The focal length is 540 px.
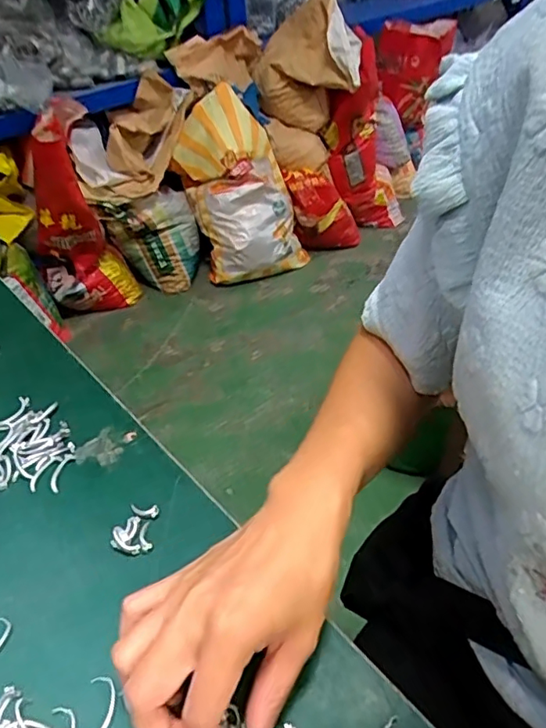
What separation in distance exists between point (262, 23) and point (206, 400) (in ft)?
5.067

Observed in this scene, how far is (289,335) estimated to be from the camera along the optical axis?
1666mm

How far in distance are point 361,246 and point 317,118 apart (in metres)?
0.467

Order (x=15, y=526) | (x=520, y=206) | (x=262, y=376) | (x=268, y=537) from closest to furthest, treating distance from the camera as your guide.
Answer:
(x=520, y=206), (x=268, y=537), (x=15, y=526), (x=262, y=376)

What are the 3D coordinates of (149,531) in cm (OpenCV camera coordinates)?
(-8.0, 10.7, 35.0)

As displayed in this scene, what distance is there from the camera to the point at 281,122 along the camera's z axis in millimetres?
1816

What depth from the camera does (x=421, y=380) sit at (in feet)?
1.224

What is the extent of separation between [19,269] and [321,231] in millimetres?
1002

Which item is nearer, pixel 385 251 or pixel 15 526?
pixel 15 526

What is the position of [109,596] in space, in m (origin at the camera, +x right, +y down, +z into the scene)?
(-0.098, 0.138, 0.325)

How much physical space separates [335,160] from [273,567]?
1863 mm

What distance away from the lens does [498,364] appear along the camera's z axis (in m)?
0.251

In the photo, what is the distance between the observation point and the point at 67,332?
1.706m

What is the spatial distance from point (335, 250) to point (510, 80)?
71.29 inches

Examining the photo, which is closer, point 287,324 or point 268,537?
point 268,537

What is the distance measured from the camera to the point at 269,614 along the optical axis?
0.243 m

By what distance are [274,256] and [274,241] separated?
0.172 feet

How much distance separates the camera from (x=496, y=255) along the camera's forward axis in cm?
24.3

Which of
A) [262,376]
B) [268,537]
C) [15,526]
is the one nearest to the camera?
[268,537]

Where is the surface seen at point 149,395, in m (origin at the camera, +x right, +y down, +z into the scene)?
(-0.337, 0.087, 1.491)

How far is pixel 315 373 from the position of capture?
5.026 ft

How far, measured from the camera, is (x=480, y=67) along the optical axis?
253 mm

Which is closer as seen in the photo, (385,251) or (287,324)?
(287,324)
